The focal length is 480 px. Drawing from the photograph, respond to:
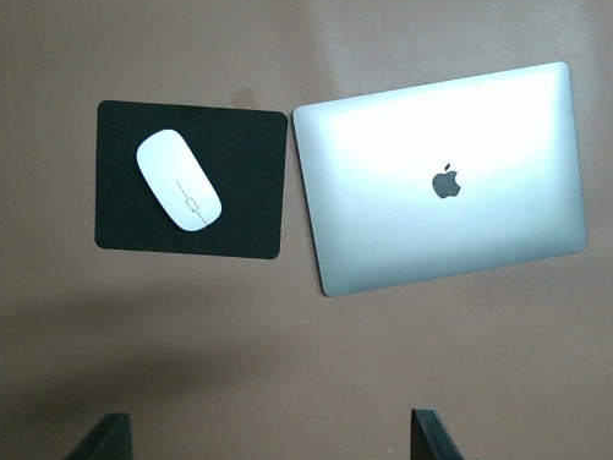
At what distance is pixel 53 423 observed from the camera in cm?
54.3

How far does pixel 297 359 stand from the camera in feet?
1.780

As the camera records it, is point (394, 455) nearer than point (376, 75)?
No

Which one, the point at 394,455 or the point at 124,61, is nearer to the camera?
the point at 124,61

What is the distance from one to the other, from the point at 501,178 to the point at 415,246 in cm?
12.0

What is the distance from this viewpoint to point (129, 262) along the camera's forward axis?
0.528 metres

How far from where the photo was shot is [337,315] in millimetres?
539

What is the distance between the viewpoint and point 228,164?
1.707ft

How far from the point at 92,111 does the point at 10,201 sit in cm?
13.6

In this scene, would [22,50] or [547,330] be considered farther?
[547,330]

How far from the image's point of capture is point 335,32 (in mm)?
511

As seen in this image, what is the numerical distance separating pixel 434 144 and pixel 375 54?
0.117 metres

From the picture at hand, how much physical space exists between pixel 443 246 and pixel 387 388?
17.7cm

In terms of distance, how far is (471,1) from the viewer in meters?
0.511

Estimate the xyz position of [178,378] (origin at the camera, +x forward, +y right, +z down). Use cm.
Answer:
(54.1, -14.8, 17.2)

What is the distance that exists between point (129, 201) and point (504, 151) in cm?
41.6

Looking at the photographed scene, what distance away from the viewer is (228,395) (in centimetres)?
54.5

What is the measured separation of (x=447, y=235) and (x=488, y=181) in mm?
74

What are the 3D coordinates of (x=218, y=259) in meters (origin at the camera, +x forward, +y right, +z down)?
(0.530, -0.098, 0.034)

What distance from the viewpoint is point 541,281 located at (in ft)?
1.773

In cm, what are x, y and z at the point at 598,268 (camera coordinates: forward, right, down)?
(54.1, 33.5, 4.4)
